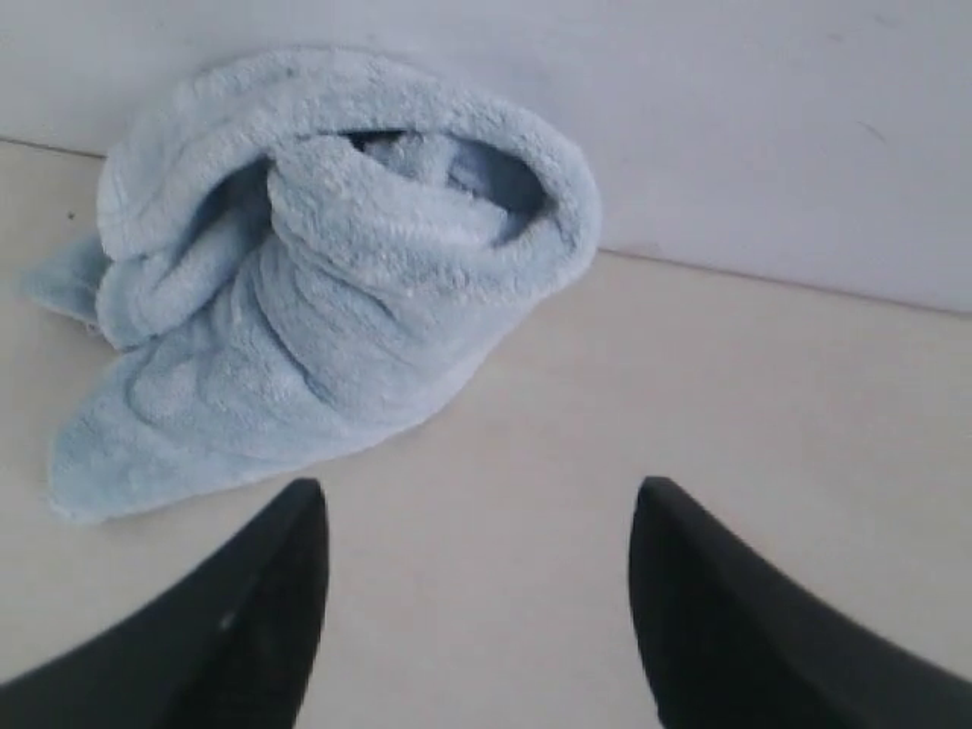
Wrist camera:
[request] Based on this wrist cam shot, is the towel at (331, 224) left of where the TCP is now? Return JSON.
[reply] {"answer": true}
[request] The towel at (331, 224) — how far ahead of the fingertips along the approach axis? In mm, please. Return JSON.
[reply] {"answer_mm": 127}
